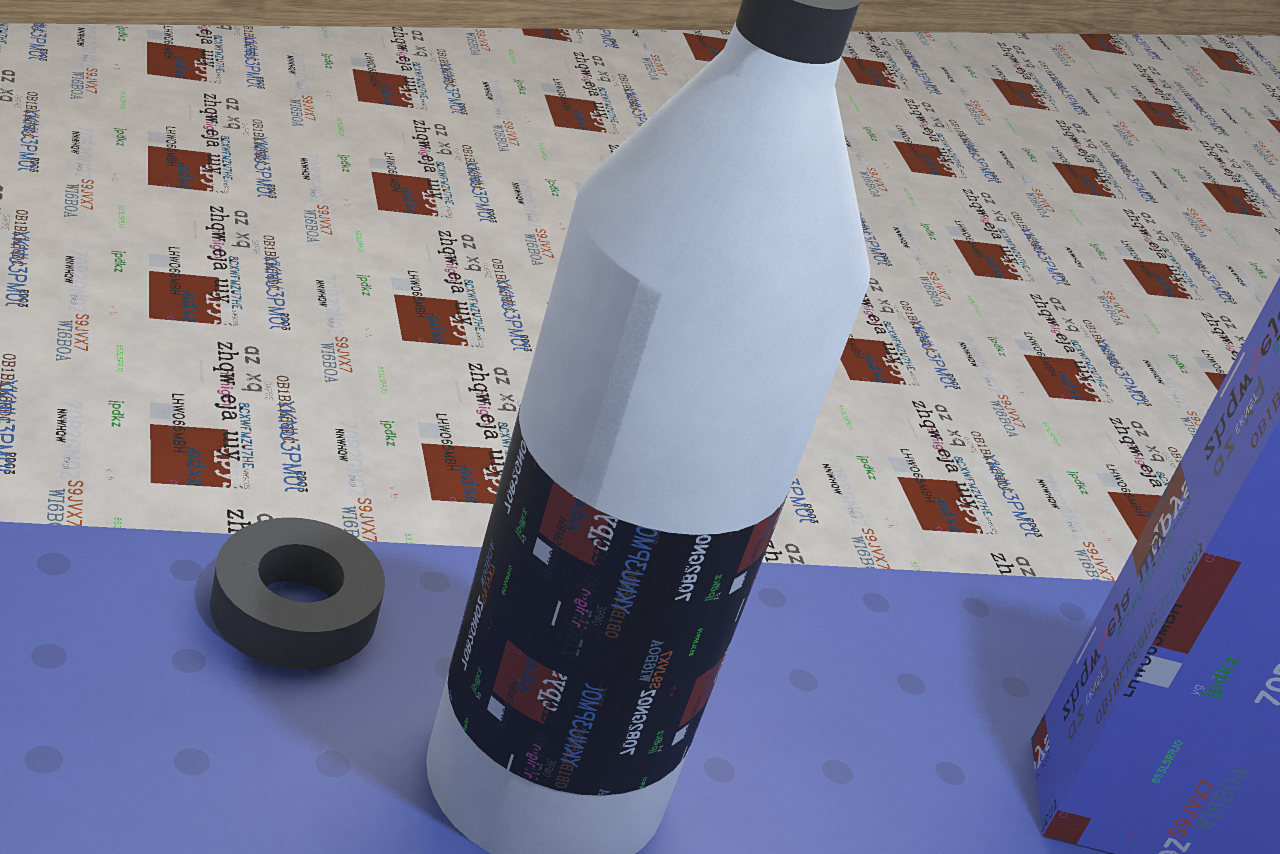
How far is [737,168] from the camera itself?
498 mm

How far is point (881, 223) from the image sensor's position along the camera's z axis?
10.029 ft

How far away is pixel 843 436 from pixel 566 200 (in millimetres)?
620

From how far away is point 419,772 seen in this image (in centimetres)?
65.7

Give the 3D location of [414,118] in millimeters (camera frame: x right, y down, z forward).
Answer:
(-355, -486, 2938)

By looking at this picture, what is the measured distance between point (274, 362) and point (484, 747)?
178.0 cm

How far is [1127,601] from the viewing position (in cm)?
68.6

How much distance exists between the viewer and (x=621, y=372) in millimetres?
522

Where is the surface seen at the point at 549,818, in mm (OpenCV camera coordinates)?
(-30, 130, 620)

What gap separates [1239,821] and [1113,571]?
178.8 cm

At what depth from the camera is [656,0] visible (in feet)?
11.164

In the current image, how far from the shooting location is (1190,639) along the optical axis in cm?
64.9

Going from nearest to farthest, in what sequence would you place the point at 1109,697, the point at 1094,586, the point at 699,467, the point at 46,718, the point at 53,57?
the point at 699,467 < the point at 46,718 < the point at 1109,697 < the point at 1094,586 < the point at 53,57

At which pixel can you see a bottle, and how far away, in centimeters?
(655,444), 52.9 centimeters

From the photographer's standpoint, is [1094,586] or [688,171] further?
[1094,586]

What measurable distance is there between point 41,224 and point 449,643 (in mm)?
1909

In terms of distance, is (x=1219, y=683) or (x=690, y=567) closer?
(x=690, y=567)

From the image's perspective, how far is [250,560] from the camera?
2.273 ft
